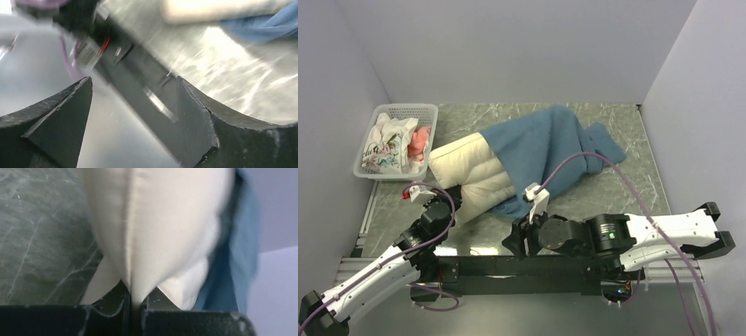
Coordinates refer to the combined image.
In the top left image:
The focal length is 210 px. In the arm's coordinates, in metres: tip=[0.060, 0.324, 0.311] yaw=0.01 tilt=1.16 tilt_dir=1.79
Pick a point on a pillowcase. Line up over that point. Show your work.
Pillowcase: pixel (275, 22)
Going straight down, the gripper lands at: (202, 98)
Offset right in the picture: about 0.140 m
Offset up in the picture: about 0.128 m
Picture right, in the arm's axes = (cos(yaw), sin(yaw)) = (cos(0.01), sin(0.01)) = (1.000, 0.010)
Picture up, in the arm's axes = (-sin(yaw), cos(yaw)) = (-0.010, 1.000)
Move = offset right * picture right + offset up * picture up = 0.140 * (1.000, 0.010) + 0.128 * (-0.010, 1.000) = (0.139, 0.129) m
Target = tip + move = (0.060, 0.324) + (0.139, 0.129) = (0.199, 0.453) m
Distance to move = sqrt(0.139^2 + 0.129^2) = 0.190 m
Lined up before moving (within 0.02 m)? 0.190 >= 0.02, so no
